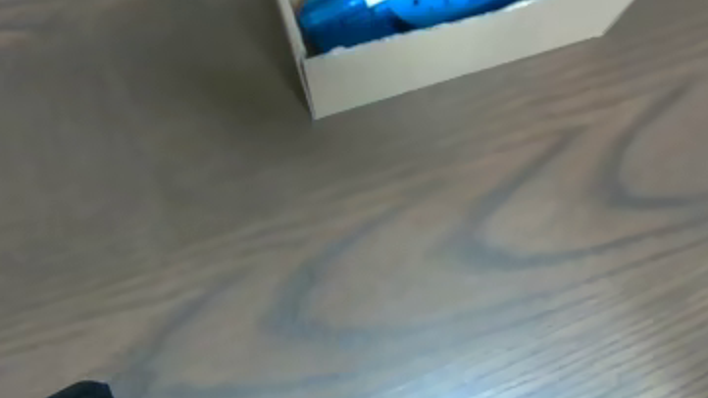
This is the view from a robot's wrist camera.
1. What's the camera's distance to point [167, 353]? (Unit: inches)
Somewhere near 14.4 in.
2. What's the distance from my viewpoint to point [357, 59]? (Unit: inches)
Roughly 12.0 in.
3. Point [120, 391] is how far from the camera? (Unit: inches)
Looks like 14.3 in.
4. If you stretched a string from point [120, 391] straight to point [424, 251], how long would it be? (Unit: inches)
Somewhere around 7.3 in.
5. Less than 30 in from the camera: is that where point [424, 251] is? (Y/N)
Y
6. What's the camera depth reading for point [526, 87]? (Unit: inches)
Around 15.3 in.
